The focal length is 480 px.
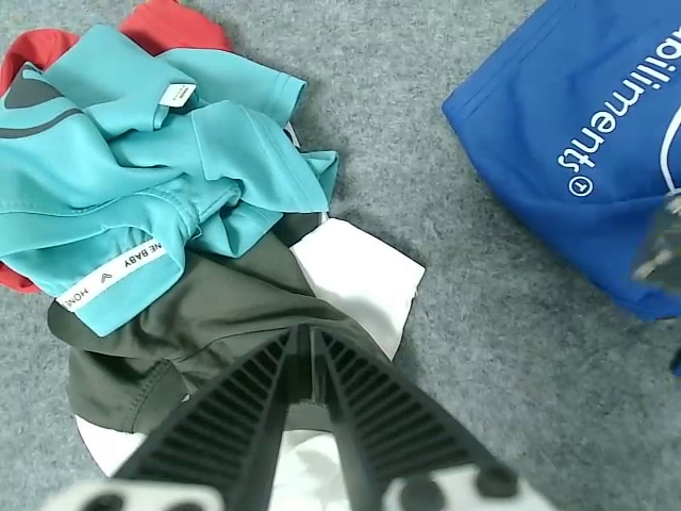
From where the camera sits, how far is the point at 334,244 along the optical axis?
27.7 centimetres

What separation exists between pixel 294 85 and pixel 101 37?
0.369 feet

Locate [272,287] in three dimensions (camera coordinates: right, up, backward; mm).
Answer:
(-36, -17, -260)

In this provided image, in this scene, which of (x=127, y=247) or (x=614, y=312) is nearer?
(x=127, y=247)

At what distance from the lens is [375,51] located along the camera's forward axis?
32.2 cm

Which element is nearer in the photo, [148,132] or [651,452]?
[148,132]

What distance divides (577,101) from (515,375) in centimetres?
16.7

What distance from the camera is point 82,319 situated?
0.768ft

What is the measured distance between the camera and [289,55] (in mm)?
330

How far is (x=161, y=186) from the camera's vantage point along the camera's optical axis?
0.238 m

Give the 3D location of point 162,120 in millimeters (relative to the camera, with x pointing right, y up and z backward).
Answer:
(-84, 65, -229)

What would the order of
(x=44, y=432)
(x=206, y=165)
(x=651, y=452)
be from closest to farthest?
(x=206, y=165) → (x=651, y=452) → (x=44, y=432)

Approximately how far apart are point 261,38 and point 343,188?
12.4 centimetres

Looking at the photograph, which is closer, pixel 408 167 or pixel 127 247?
pixel 127 247

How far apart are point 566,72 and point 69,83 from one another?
0.285 metres

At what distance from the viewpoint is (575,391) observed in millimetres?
271

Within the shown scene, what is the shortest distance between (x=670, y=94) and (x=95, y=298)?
0.329 meters

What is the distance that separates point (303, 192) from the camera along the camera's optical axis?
10.29 inches

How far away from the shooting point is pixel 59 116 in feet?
0.732

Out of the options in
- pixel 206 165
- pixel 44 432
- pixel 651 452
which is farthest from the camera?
pixel 44 432

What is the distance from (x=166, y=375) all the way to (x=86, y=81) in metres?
0.164

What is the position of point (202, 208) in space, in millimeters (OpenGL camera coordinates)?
(-68, 24, -240)

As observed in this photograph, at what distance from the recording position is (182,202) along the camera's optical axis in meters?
0.237
